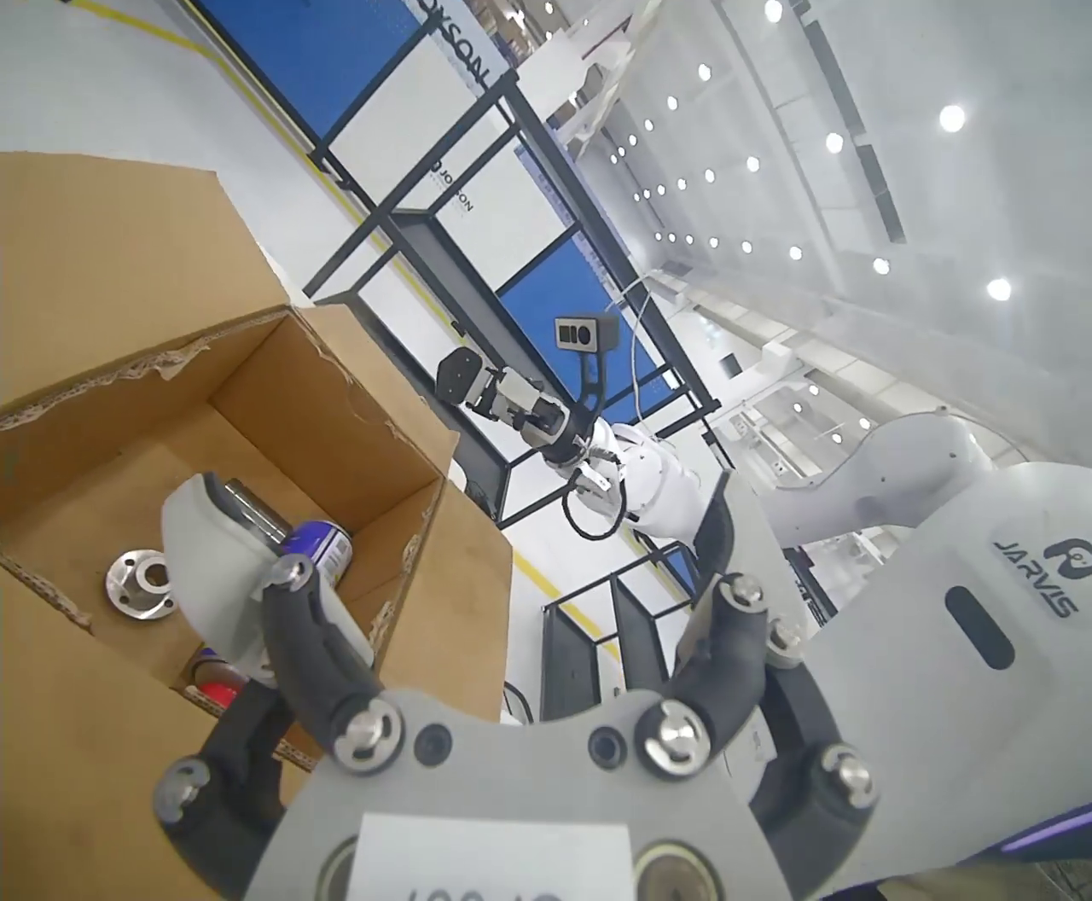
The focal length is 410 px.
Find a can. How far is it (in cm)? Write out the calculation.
Pixel: (320, 539)
Edge pixels: (295, 528), (348, 565)
Apparent size = √((348 − 295)² + (565 − 528)²) = 65 px
Physical size ≈ 6.1 cm
Depth = focal length × physical size ÷ apparent size = 410 × 6.1 ÷ 65 = 38.5 cm
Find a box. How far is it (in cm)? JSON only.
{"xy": [157, 355], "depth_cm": 24.7}
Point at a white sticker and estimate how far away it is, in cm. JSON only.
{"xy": [407, 858], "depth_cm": 4.8}
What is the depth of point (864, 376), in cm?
474.2
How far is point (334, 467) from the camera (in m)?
0.456
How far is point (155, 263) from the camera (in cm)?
25.3
